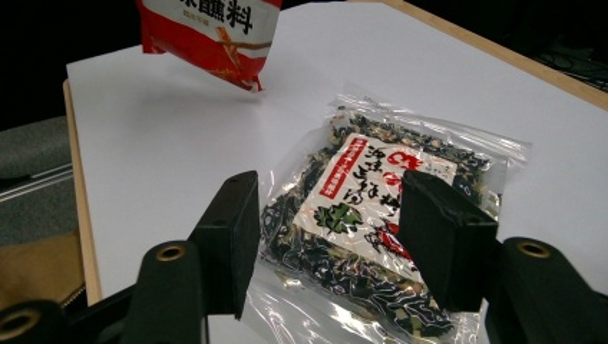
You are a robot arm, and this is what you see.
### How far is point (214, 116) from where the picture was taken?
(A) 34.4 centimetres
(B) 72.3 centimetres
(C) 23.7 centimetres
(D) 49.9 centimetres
A

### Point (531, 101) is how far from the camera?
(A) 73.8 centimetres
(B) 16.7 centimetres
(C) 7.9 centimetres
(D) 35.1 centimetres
D

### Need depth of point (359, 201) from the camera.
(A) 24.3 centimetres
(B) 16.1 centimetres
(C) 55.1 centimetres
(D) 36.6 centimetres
A

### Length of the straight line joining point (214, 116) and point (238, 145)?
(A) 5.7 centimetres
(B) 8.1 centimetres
A

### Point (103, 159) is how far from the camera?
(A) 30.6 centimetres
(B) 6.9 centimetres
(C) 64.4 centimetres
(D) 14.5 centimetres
A

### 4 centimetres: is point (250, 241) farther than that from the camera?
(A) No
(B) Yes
B

